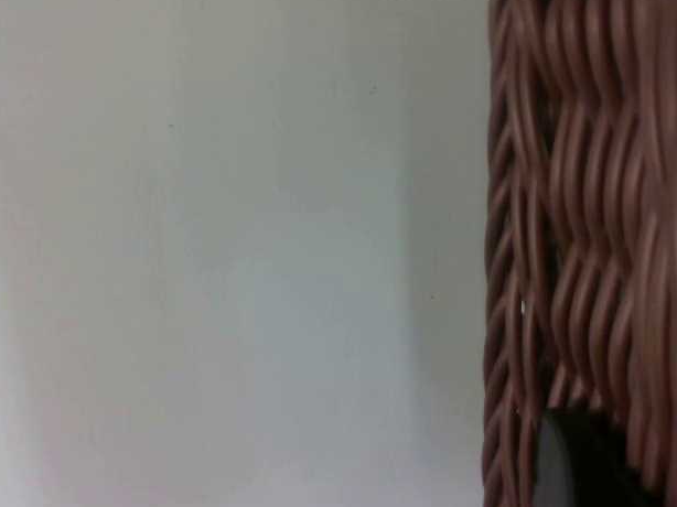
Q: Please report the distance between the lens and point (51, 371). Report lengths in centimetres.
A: 22.4 centimetres
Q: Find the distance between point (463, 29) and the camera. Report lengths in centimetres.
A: 27.8 centimetres
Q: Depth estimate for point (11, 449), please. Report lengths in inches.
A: 8.7 inches
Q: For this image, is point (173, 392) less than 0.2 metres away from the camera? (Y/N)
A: N
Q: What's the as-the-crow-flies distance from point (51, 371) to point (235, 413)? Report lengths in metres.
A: 0.068 metres
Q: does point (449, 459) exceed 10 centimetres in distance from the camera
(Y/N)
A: Y
